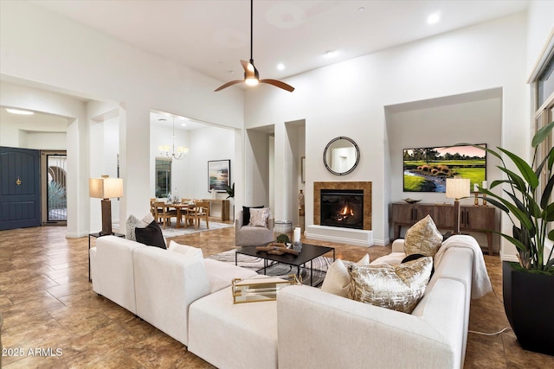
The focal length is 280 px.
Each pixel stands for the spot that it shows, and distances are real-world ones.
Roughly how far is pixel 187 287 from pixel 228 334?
0.47m

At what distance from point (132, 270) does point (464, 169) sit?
568cm

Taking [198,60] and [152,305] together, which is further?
[198,60]

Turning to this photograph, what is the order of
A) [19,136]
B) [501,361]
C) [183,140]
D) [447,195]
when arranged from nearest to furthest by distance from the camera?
[501,361]
[447,195]
[19,136]
[183,140]

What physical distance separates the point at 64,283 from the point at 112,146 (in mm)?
6061

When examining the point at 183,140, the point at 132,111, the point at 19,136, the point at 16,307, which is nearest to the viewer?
the point at 16,307

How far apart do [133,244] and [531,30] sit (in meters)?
5.68

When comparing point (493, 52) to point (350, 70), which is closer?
point (493, 52)

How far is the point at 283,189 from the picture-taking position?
6.89 m

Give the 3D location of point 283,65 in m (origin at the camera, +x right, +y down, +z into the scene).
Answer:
(0.14, -2.61, 6.08)

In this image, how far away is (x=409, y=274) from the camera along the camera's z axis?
141 centimetres

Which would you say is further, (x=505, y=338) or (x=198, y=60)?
(x=198, y=60)

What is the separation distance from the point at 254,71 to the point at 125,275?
2604 millimetres

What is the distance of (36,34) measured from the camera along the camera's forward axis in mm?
3936

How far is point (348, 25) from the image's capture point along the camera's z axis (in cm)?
452

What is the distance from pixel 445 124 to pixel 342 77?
2.27 meters

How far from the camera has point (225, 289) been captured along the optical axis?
2.21 meters

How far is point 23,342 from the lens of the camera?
2205 mm

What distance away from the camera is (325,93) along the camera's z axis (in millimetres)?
6172

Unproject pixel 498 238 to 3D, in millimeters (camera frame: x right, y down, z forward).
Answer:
(3960, 976, 4977)

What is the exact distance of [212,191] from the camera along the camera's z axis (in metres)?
9.90

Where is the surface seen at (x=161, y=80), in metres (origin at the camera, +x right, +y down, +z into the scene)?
(-2.32, -2.08, 5.57)

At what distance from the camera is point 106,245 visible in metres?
2.77
